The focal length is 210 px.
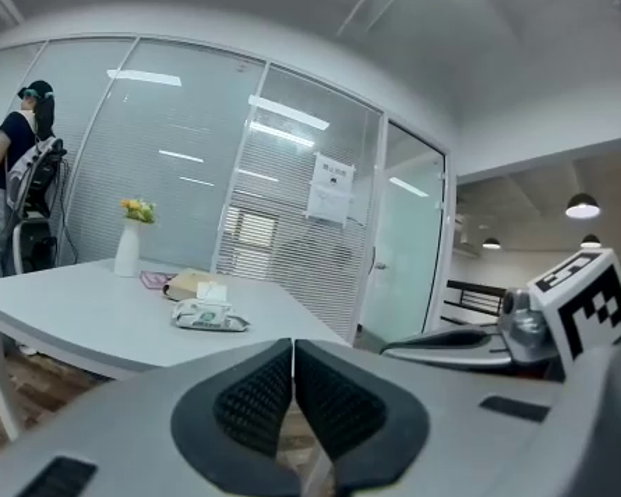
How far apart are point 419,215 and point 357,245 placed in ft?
2.728

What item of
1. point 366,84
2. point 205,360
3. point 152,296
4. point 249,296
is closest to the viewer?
point 205,360

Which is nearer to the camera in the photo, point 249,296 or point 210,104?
point 249,296

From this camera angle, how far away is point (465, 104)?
2.050 metres

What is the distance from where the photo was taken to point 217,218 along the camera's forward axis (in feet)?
4.033

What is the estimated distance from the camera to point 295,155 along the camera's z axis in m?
1.399

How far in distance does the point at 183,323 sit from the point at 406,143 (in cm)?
228.0

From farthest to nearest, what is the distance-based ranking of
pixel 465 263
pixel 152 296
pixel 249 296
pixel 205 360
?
pixel 465 263 > pixel 249 296 > pixel 152 296 > pixel 205 360

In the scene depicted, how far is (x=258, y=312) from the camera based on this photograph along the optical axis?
72.7 cm

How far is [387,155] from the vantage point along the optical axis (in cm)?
176.9

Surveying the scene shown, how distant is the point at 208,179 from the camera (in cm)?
119.6

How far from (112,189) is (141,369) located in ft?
4.287

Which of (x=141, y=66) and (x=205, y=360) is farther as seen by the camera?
(x=141, y=66)

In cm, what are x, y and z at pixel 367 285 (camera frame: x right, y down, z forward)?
(47.9, 31.1, 173.5)

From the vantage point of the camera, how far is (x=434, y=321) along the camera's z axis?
1.988m

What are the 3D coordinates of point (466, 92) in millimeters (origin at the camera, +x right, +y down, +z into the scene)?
(2099, -1993, 2025)

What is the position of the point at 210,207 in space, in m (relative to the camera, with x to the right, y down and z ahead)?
(-0.626, -0.255, 1.210)

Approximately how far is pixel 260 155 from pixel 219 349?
1.244 metres

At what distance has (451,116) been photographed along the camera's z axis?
2093 mm

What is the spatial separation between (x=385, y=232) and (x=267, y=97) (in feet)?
4.756

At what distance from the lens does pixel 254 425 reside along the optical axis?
70 millimetres

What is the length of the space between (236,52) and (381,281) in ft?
7.309

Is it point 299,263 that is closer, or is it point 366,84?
point 299,263
